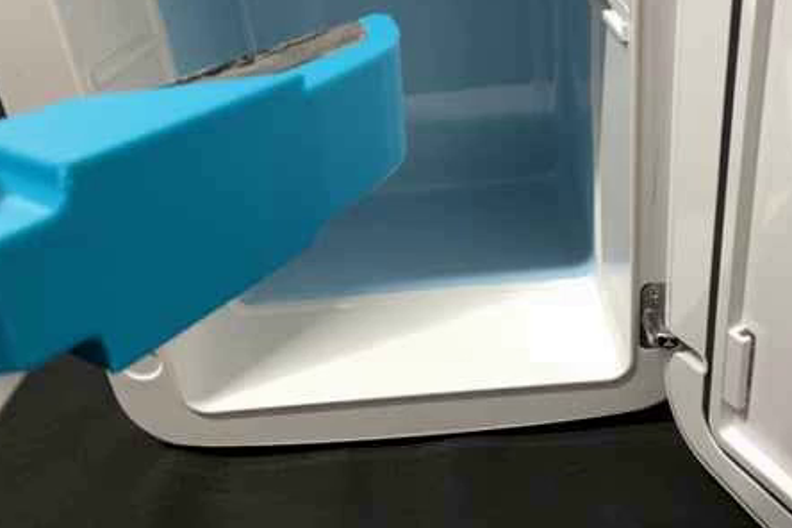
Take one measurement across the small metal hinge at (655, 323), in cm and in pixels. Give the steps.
True span ≈ 2.9 cm
Edges: (645, 286), (662, 348)
Span in the image = √((662 − 645)² + (348 − 286)²) = 64 px
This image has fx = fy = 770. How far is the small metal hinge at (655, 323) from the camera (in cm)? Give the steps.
Distance = focal length × true span ÷ span in the image = 770 × 2.9 ÷ 64 = 34.9 cm
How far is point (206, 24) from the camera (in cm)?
41.0
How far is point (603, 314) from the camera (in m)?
0.405
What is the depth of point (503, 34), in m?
0.496
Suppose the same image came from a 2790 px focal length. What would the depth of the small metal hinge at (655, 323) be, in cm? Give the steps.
Distance = focal length × true span ÷ span in the image = 2790 × 2.9 ÷ 64 = 126.4 cm
